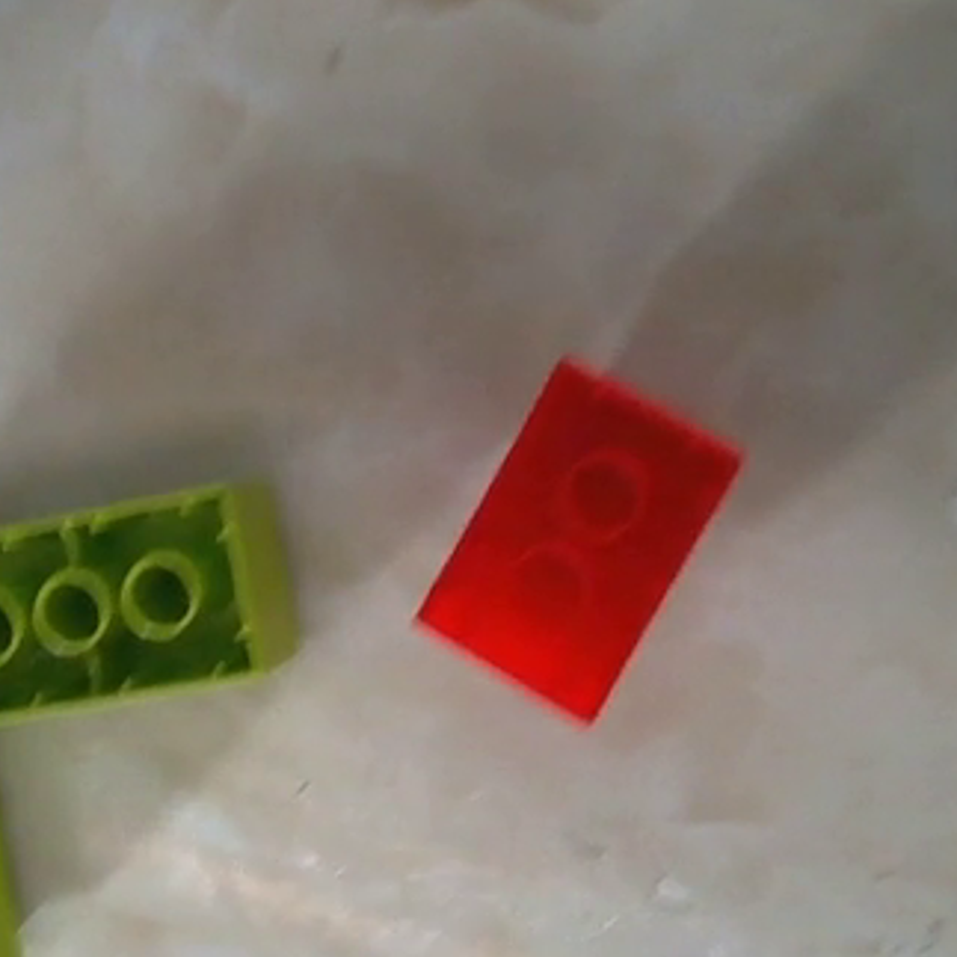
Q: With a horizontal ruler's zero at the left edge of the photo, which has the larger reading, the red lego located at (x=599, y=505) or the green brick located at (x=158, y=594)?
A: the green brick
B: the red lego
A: B
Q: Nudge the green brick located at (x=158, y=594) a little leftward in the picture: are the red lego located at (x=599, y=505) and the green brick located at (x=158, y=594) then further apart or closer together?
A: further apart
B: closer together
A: A
